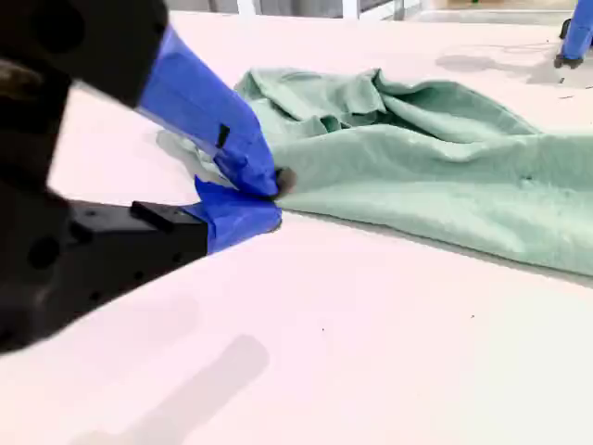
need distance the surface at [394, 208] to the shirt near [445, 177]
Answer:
0.6 inches
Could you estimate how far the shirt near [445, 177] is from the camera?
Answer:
3.6 inches
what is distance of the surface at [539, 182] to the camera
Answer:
3.3 inches
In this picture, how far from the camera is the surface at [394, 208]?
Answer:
3.5 inches
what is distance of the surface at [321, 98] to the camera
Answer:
5.1 inches
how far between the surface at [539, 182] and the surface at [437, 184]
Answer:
0.8 inches
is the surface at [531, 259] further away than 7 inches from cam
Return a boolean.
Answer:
false
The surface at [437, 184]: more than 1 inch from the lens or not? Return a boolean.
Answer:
true
